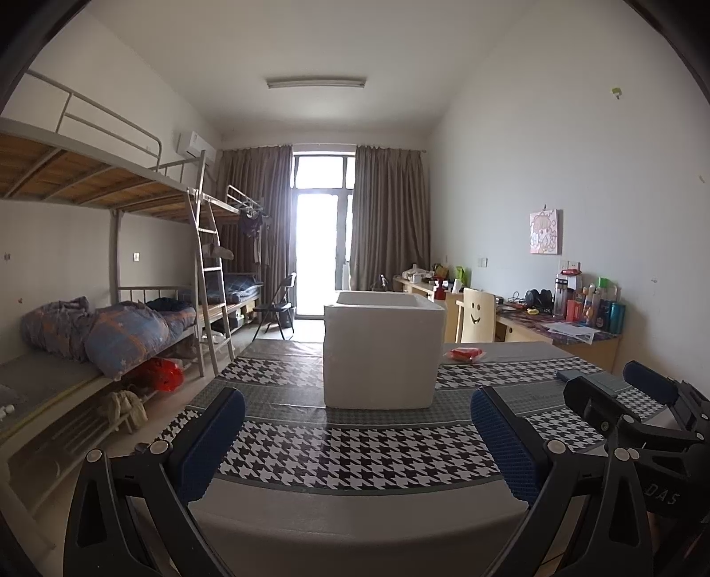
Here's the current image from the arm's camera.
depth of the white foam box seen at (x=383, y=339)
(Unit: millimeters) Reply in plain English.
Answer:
In this image, the depth of the white foam box seen at (x=383, y=339) is roughly 378 mm.
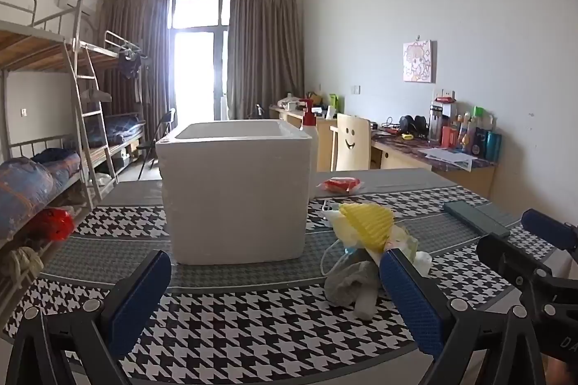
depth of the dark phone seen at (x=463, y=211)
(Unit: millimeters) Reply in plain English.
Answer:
In this image, the depth of the dark phone seen at (x=463, y=211) is roughly 412 mm.
